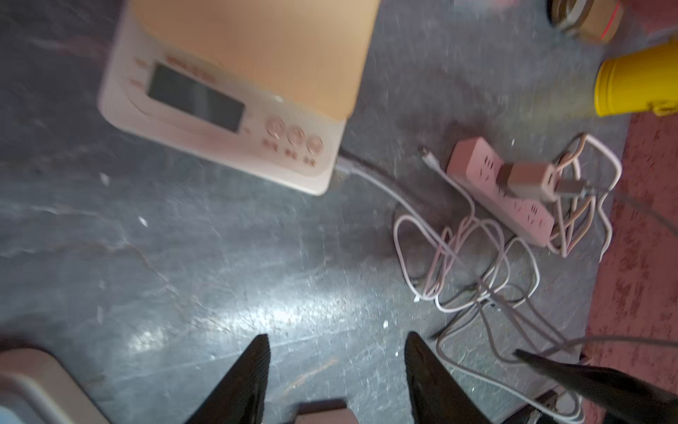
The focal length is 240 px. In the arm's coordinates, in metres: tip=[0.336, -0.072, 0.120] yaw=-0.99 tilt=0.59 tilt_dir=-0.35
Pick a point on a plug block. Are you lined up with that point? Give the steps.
Plug block: pixel (528, 176)
Going straight down, the gripper lands at: (272, 261)
Gap right in the image ≈ 0.248 m
Gap up in the image ≈ 0.061 m
Image right, in the arm's axes = (cos(yaw), sin(yaw)) = (cos(-0.99), sin(-0.99)) = (0.549, -0.836)
Image up, in the arm's axes = (-sin(yaw), cos(yaw)) = (0.836, 0.549)
Move = gap right · image right + gap up · image up = 0.248 · (0.549, -0.836) + 0.061 · (0.836, 0.549) = (0.187, -0.174) m
Goal = tip + move = (0.336, -0.072) + (0.187, -0.174) = (0.523, -0.246) m
Length of the move = √(0.187² + (-0.174)²) = 0.255 m
Lined up (within 0.02 m)? 0.255 ≥ 0.02, so no
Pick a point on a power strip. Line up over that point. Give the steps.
Power strip: pixel (521, 209)
Going straight down, the gripper lands at: (272, 261)
Gap right in the image ≈ 0.310 m
Gap up in the image ≈ 0.021 m
Image right, in the arm's axes = (cos(yaw), sin(yaw)) = (cos(-0.99), sin(-0.99)) = (0.549, -0.836)
Image up, in the arm's axes = (-sin(yaw), cos(yaw)) = (0.836, 0.549)
Move = gap right · image right + gap up · image up = 0.310 · (0.549, -0.836) + 0.021 · (0.836, 0.549) = (0.188, -0.248) m
Goal = tip + move = (0.336, -0.072) + (0.188, -0.248) = (0.524, -0.320) m
Length of the move = √(0.188² + (-0.248)²) = 0.311 m
Lined up before moving (within 0.02 m)? 0.311 ≥ 0.02, so no
